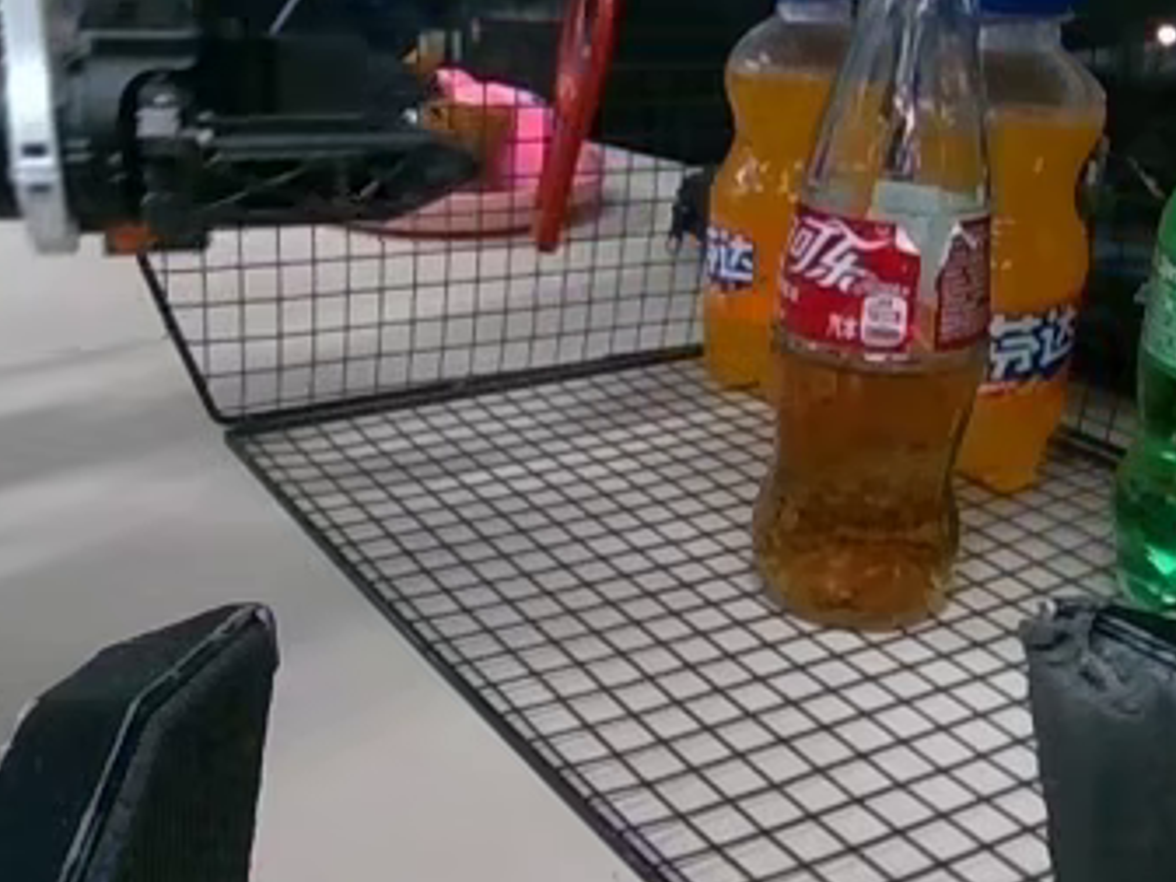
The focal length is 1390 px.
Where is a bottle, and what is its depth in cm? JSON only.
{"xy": [873, 351], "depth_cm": 34.1}
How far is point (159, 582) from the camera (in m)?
0.384
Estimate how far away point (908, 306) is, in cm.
33.8
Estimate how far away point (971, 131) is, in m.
0.341
